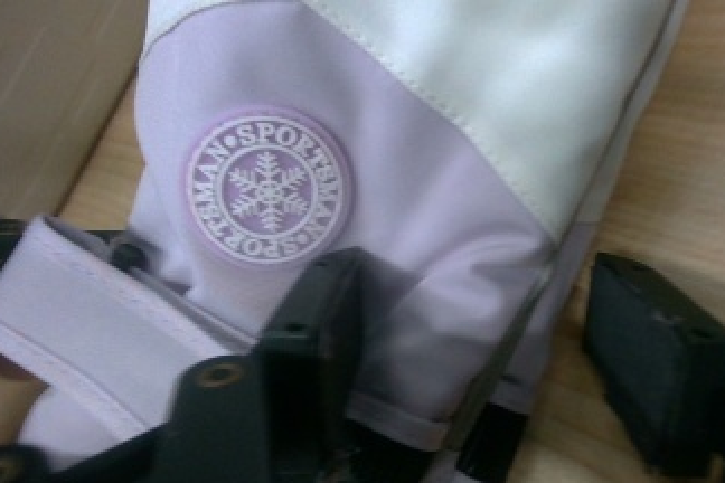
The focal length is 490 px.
Width-wise, the round embroidered snowflake badge comes in at 32 mm.
